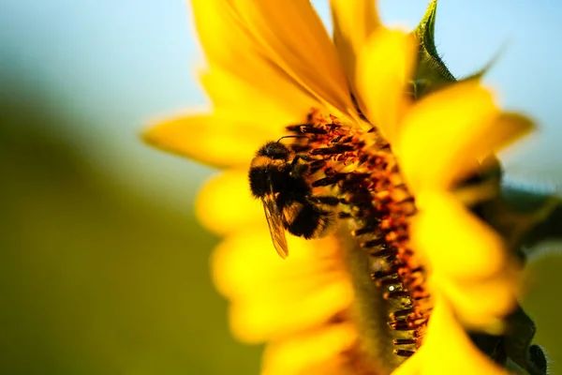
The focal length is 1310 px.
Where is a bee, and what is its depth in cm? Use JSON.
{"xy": [288, 195], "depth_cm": 21.8}
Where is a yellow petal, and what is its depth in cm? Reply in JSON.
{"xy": [279, 285], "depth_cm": 24.3}
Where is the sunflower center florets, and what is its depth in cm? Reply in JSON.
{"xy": [371, 214], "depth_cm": 21.9}
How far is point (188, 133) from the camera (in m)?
0.233
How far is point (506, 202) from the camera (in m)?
0.179
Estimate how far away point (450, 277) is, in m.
0.186
